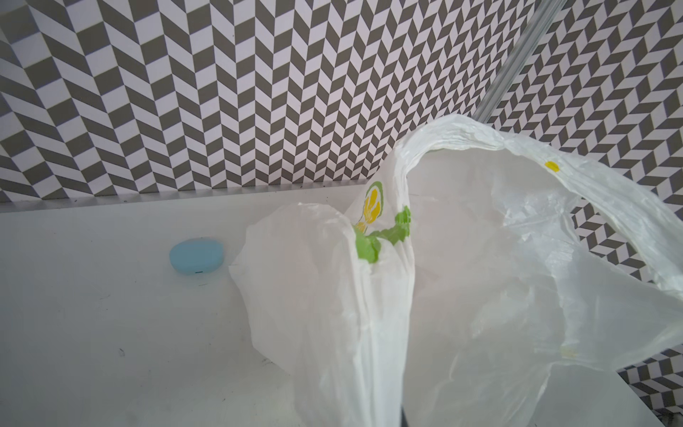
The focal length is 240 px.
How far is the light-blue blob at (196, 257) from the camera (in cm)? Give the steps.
Physical size ≈ 4.7 cm
Endpoints: (194, 239), (198, 272)
Apparent size = √((198 - 194)² + (272 - 239)²) = 33 px
Depth = focal length · physical size / apparent size = 240 · 4.7 / 33 = 34.2 cm
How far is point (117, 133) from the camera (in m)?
0.323
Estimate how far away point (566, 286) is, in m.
0.237
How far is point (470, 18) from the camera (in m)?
0.443
